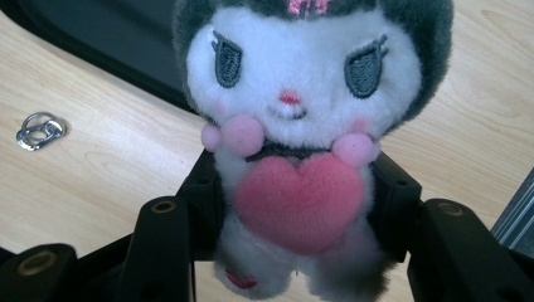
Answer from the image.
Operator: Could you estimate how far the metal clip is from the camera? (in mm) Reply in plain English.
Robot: I'd say 274 millimetres.
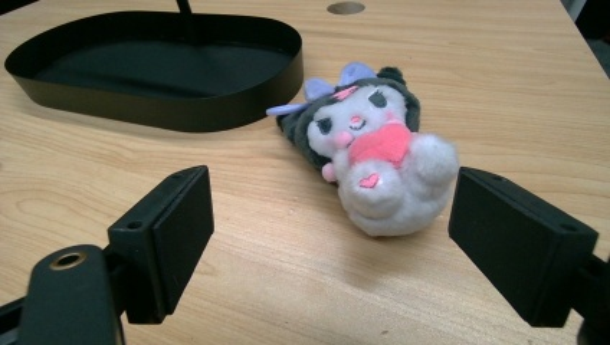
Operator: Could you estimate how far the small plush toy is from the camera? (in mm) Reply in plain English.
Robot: I'd say 135 millimetres.
